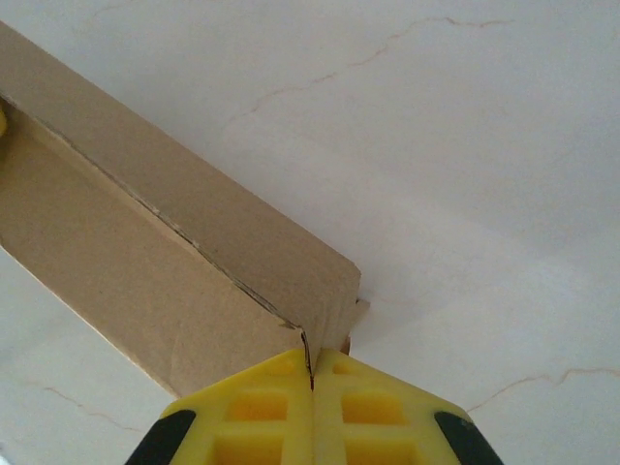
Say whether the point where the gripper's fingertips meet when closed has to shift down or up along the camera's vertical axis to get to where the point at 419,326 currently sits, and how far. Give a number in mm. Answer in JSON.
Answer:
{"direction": "down", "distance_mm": 31}

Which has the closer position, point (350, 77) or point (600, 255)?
point (600, 255)

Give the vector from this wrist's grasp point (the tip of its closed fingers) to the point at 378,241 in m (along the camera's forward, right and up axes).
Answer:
(0.178, 0.049, 0.027)

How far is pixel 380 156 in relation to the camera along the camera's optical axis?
10.99 inches

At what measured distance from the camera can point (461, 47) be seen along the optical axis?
0.277m

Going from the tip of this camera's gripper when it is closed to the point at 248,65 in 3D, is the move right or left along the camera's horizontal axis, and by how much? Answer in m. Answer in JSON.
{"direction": "left", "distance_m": 0.050}

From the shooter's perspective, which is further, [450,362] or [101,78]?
[101,78]

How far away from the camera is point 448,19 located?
0.924 feet

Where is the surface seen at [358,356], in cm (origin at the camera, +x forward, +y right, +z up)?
(26.6, 3.5, -8.7)

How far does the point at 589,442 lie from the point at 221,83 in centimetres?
36.0

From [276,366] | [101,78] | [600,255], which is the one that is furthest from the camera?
[101,78]

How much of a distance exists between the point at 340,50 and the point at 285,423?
29.3cm

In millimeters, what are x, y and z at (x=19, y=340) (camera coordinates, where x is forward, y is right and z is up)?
(325, -249, -93)

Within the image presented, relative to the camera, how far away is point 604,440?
9.08 inches

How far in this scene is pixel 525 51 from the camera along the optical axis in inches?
10.53

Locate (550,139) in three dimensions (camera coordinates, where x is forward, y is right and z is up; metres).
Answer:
(0.257, 0.165, 0.064)

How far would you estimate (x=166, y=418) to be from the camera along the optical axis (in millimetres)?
61

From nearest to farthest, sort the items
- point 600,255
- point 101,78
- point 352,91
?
point 600,255 < point 352,91 < point 101,78

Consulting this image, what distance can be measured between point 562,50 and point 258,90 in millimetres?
222

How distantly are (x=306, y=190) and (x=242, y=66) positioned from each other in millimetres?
120

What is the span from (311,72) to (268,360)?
266 mm

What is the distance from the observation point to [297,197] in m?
0.288

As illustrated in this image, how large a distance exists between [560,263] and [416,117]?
13.9 cm

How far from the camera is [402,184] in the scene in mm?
274

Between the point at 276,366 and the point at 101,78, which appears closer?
the point at 276,366

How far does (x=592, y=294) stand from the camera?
9.49 inches

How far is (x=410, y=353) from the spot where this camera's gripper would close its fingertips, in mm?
185
